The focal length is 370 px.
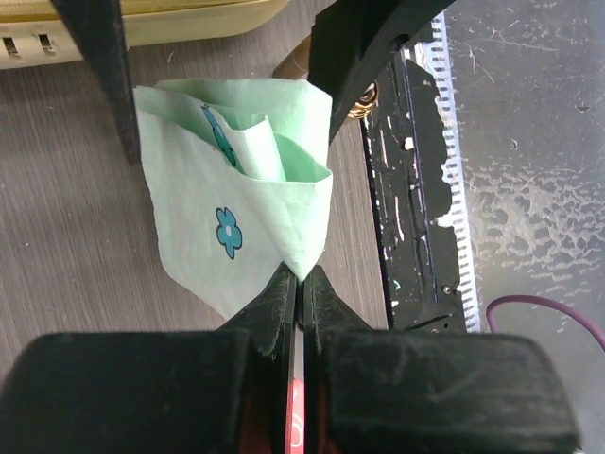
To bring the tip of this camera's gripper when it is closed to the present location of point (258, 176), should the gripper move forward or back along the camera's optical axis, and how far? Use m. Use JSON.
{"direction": "back", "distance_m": 0.034}

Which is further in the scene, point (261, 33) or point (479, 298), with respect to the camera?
point (479, 298)

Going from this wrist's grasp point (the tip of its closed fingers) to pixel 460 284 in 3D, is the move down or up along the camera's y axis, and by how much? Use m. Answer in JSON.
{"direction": "down", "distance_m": 0.050}

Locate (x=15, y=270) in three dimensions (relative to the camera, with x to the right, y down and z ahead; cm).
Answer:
(-21.0, 3.0, 26.8)

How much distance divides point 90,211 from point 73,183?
2.4cm

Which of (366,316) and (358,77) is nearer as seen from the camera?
(358,77)

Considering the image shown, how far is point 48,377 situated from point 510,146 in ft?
1.765

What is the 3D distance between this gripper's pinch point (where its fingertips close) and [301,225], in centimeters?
3.9

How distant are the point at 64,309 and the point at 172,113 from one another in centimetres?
19.9

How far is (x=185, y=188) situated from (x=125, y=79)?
0.204 feet

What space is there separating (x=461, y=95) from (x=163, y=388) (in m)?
0.480

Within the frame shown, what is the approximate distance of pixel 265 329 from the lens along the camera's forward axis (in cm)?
8.1

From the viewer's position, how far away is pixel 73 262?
0.283 m

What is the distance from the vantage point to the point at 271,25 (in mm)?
338

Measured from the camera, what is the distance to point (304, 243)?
116 millimetres

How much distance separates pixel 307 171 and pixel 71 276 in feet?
0.813

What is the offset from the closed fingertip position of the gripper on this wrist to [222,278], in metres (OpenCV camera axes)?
(-0.035, 0.006, 0.024)

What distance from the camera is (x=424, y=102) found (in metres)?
0.411

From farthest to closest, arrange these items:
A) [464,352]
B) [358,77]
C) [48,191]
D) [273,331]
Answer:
[48,191] → [358,77] → [273,331] → [464,352]

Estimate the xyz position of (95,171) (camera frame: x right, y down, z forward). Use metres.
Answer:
(-0.161, -0.044, 0.286)

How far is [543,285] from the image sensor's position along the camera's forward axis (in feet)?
1.665

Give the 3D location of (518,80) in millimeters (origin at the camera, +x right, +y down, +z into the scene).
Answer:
(277, -190, 471)

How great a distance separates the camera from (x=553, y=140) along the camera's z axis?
0.504m

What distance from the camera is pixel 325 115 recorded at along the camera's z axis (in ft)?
0.424

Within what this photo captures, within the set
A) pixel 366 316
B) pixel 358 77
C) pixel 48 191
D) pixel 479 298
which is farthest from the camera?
pixel 479 298

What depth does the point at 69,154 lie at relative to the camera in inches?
10.97

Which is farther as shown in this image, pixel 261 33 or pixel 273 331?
pixel 261 33
